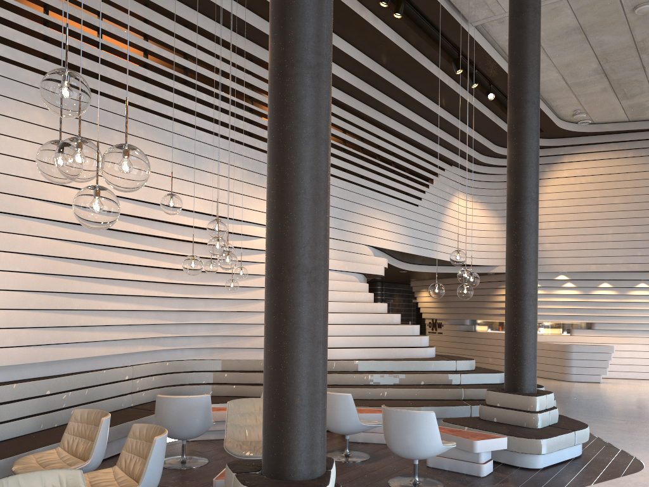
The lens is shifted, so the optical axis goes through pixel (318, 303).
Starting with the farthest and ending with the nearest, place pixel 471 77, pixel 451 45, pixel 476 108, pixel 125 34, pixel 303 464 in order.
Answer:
pixel 476 108 → pixel 471 77 → pixel 451 45 → pixel 125 34 → pixel 303 464

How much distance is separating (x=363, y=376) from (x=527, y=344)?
2.51 metres

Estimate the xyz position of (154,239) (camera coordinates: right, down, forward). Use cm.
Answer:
(-199, -78, 679)

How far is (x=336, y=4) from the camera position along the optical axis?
7502 mm

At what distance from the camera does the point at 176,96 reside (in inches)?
268

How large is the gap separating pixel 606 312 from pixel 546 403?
915 centimetres

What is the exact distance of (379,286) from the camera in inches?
782

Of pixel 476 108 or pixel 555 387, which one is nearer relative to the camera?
pixel 476 108

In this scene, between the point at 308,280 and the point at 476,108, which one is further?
the point at 476,108

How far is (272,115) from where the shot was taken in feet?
10.5

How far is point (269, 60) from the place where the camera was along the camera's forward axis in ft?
10.7

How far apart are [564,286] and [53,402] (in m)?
12.4

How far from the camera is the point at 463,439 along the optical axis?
226 inches

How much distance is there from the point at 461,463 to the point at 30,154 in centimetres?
527

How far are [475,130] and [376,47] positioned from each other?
4.67 m

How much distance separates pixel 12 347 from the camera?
536cm

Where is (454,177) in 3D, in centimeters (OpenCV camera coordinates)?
(331, -308, 1359)

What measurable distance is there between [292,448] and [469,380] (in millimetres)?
5966

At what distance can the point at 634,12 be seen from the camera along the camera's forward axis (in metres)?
8.28

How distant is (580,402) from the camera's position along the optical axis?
1045 centimetres

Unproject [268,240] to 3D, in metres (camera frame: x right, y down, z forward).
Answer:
(-0.29, -0.36, 3.21)

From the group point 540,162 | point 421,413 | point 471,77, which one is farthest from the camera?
point 540,162

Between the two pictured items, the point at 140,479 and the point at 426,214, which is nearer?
the point at 140,479
